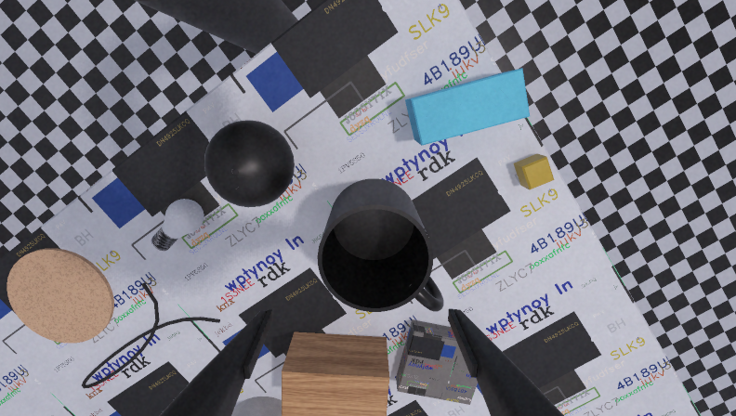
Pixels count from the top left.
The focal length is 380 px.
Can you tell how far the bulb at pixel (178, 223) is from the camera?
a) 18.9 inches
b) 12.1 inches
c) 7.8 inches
b
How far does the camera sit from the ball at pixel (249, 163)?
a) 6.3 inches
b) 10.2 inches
b
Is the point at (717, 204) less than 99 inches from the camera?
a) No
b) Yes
b
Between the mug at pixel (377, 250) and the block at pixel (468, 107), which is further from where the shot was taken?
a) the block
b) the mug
b
